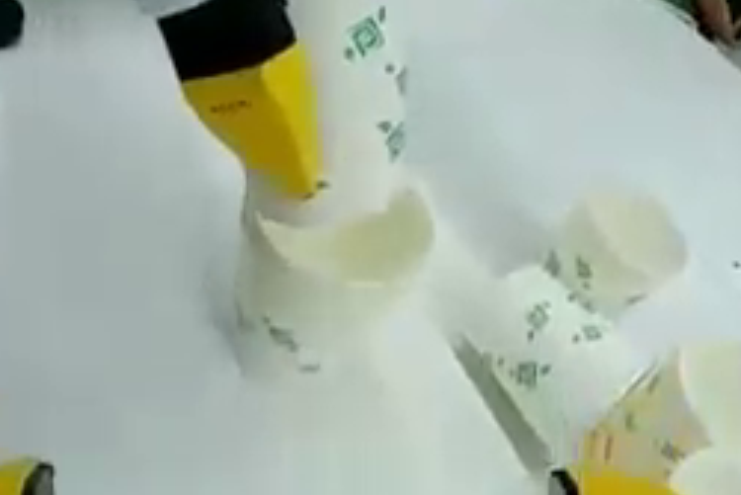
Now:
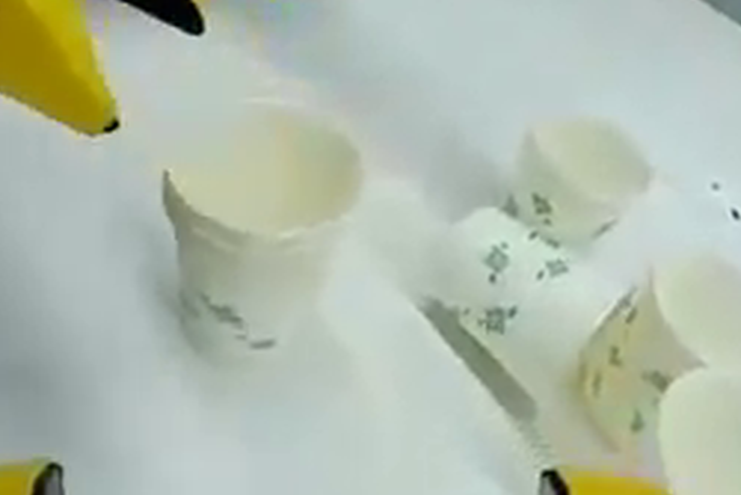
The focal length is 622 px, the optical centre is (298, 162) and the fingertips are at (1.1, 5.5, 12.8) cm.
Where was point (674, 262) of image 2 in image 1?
[699, 344]
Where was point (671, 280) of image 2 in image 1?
[694, 360]
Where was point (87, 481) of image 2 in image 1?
[118, 478]
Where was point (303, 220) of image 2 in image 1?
[379, 274]
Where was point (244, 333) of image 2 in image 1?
[296, 356]
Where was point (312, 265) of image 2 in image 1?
[378, 307]
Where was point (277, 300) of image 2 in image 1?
[330, 331]
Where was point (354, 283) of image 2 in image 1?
[401, 321]
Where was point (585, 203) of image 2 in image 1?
[622, 271]
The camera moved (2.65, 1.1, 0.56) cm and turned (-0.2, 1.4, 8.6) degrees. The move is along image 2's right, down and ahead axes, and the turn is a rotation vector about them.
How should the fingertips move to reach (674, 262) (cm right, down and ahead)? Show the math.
In image 1: (699, 344)
Lens distortion: too large to triangulate
Depth ≈ 23.9 cm
Right of the camera ≈ 16.8 cm
Down from the camera ≈ 4.5 cm
From the fingertips = (right, down, depth) - fingertips = (16.8, 4.5, 23.9) - (1.1, 5.5, 12.8) = (15.7, -1.0, 11.1) cm
Is that point where the fingertips would close? no
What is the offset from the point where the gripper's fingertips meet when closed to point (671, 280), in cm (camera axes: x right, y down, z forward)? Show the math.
In image 1: (694, 360)
Lens distortion: too large to triangulate
Depth ≈ 23.0 cm
Right of the camera ≈ 16.1 cm
Down from the camera ≈ 5.1 cm
From the fingertips = (right, down, depth) - fingertips = (16.1, 5.1, 23.0) - (1.1, 5.5, 12.8) = (15.0, -0.4, 10.2) cm
Is that point where the fingertips would close? no
